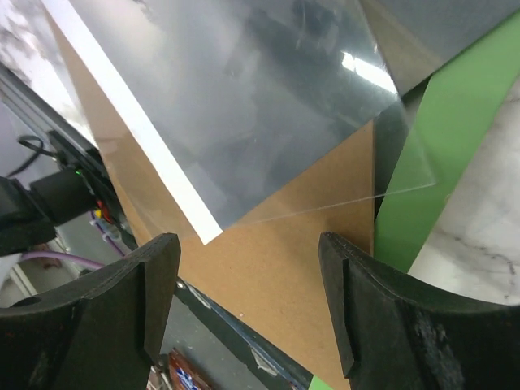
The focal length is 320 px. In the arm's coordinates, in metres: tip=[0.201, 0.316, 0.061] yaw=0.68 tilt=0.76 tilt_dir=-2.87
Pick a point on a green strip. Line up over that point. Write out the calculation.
Green strip: pixel (465, 95)
Going straight down, the gripper lands at: (288, 209)
Gap right in the image ≈ 0.063 m
Gap up in the image ≈ 0.072 m
Image right, in the arm's axes = (cos(yaw), sin(yaw)) = (cos(0.68), sin(0.68)) = (0.778, 0.629)
Image up, in the arm's axes = (-sin(yaw), cos(yaw)) = (-0.629, 0.778)
Move = gap right × image right + gap up × image up = 0.063 × (0.778, 0.629) + 0.072 × (-0.629, 0.778) = (0.004, 0.096) m
New position = tip + move = (0.201, 0.316) + (0.004, 0.096) = (0.205, 0.412) m
Distance to move = √(0.004² + 0.096²) = 0.096 m
Lined up to begin with (within 0.02 m)? 0.096 ≥ 0.02, so no
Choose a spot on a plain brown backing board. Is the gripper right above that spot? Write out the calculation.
Plain brown backing board: pixel (258, 270)
Going straight down, the gripper lands at: (288, 209)
Gap right in the image ≈ -0.024 m
Gap up in the image ≈ -0.063 m
Image right, in the arm's axes = (cos(yaw), sin(yaw)) = (cos(0.68), sin(0.68)) = (0.778, 0.629)
Image up, in the arm's axes = (-sin(yaw), cos(yaw)) = (-0.629, 0.778)
Move = gap right × image right + gap up × image up = -0.024 × (0.778, 0.629) + (-0.063) × (-0.629, 0.778) = (0.021, -0.064) m
New position = tip + move = (0.201, 0.316) + (0.021, -0.064) = (0.222, 0.252) m
Distance to move = √(0.021² + (-0.064)²) = 0.067 m
Lined up (within 0.02 m)? 0.067 ≥ 0.02, so no
